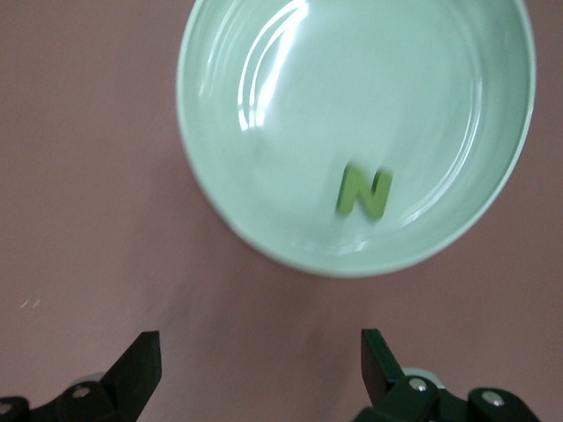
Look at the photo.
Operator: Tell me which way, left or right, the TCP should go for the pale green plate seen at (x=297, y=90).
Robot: right
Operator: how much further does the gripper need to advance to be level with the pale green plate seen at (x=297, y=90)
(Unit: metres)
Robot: 0.054 metres
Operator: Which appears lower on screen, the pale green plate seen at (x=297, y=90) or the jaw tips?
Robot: the jaw tips
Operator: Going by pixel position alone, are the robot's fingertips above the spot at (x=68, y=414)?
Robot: yes
